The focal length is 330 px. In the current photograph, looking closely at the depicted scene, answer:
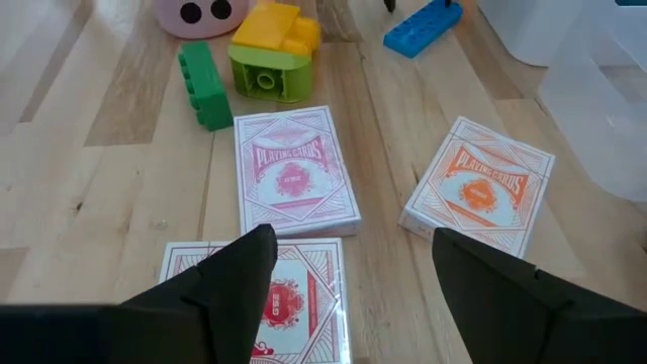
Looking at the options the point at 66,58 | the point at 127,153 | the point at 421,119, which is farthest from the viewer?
the point at 66,58

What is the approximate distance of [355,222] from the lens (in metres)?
0.183

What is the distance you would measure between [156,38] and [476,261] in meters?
0.328

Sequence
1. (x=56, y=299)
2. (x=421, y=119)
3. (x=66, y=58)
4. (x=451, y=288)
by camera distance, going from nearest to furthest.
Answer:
(x=451, y=288) → (x=56, y=299) → (x=421, y=119) → (x=66, y=58)

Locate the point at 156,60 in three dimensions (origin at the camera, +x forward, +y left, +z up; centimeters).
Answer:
(28.2, 14.5, 10.6)

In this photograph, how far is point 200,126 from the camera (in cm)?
24.0

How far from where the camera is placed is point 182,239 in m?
0.191

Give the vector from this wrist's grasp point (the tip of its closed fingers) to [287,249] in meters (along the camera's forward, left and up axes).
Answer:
(0.060, 0.029, -0.015)

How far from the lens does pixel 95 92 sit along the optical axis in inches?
10.13

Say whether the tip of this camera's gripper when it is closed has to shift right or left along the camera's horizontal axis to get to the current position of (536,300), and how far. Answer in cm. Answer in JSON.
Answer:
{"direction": "right", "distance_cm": 2.9}

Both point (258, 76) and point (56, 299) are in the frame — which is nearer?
point (56, 299)

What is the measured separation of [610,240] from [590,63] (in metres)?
0.117

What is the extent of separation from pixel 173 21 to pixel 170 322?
0.301 metres

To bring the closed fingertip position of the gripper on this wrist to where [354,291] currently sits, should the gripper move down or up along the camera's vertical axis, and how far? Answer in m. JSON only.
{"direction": "down", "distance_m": 0.040}

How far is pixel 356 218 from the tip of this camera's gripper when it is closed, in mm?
72

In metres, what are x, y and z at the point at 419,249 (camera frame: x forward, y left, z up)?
(0.192, -0.055, -0.038)

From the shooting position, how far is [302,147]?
0.208 meters

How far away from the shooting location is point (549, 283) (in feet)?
0.220

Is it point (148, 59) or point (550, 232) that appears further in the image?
point (148, 59)

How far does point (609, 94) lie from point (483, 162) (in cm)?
9.0

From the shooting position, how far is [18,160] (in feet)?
0.714

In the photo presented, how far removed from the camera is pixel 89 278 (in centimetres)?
17.6

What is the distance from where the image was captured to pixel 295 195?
7.40 inches

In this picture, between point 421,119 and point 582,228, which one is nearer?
point 582,228

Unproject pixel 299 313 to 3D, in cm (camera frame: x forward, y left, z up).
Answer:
(15.2, 1.1, -6.0)

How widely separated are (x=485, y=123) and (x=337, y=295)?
0.594 ft

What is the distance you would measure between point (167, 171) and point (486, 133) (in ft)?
0.704
